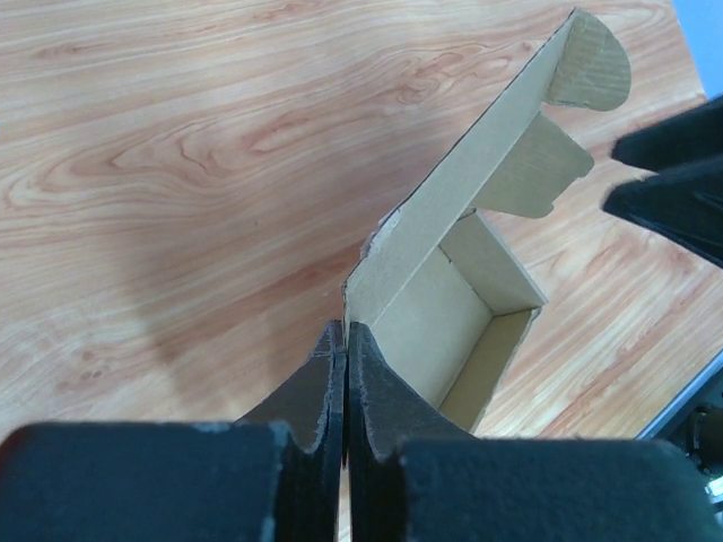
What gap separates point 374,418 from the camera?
78 mm

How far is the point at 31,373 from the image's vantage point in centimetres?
24.6

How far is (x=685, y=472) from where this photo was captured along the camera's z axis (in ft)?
0.106

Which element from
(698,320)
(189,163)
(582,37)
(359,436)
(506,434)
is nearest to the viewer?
(359,436)

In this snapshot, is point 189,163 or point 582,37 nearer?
point 582,37

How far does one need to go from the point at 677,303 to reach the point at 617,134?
0.600ft

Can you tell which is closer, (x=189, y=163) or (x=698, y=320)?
(x=189, y=163)

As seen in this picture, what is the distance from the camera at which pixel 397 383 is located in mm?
97

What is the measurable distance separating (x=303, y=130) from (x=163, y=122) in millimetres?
90

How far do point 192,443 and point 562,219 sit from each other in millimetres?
454

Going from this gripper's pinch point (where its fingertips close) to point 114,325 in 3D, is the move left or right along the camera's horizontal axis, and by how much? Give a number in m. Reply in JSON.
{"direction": "left", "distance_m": 0.133}

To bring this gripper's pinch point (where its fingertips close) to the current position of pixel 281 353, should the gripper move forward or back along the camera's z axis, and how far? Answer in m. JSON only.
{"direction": "forward", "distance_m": 0.159}

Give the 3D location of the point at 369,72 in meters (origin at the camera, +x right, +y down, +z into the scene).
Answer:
(0.006, -0.147, 0.364)

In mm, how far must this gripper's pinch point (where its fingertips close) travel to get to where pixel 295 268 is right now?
176

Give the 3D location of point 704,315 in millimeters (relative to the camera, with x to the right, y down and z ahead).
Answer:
(366, 48, 524)

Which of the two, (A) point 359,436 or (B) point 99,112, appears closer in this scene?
(A) point 359,436

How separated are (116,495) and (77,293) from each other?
269 mm

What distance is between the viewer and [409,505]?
0.101 ft

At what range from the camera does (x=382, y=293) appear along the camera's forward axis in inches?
5.94

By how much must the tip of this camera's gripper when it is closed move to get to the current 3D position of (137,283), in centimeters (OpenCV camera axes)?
(-12.3, -1.1, 12.6)

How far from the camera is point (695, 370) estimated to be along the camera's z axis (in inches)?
19.89

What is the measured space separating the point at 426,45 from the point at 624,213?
0.235 metres

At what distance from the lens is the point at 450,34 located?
1.329 feet

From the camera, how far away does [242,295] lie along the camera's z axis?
302 millimetres

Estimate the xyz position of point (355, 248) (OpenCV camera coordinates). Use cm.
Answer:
(-0.5, -1.5, 34.1)

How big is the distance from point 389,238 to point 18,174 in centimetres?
22.5

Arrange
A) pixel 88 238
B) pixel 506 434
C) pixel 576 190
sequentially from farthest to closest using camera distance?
pixel 576 190 > pixel 506 434 > pixel 88 238
